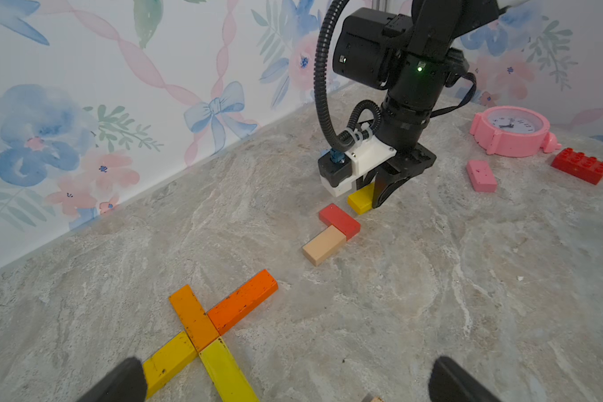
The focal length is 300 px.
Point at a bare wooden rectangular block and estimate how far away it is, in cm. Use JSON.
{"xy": [329, 241], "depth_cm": 42.1}
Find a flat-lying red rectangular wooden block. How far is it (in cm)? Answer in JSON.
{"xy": [261, 286], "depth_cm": 38.2}
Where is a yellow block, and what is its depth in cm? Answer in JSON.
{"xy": [237, 395], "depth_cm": 29.7}
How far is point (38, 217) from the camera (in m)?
0.499
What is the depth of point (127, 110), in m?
0.518
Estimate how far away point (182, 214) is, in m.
0.511
